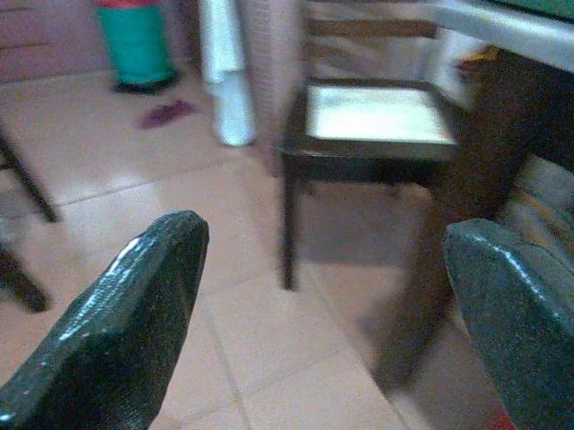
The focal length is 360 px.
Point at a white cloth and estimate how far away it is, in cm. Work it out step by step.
Position in the image: (221, 40)
Opposite edges: (203, 75), (244, 69)
Size in the image = sqrt((244 - 203)**2 + (75 - 69)**2) = 41 px
Actual size ~ 13.5 cm
Distance from the camera = focal length * actual size / size in the image = 360 * 13.5 / 41 = 118.5 cm
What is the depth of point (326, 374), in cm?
77.2
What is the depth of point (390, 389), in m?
0.706
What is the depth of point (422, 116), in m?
0.771
